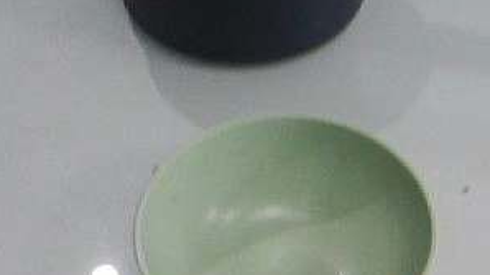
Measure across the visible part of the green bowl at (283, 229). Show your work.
Real size ≈ 13.5 cm
Edges: (135, 237), (433, 237)
Size in pixels = 433 - 135 = 298 px
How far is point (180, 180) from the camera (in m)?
0.396
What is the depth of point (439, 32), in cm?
52.9
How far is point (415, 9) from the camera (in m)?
0.543
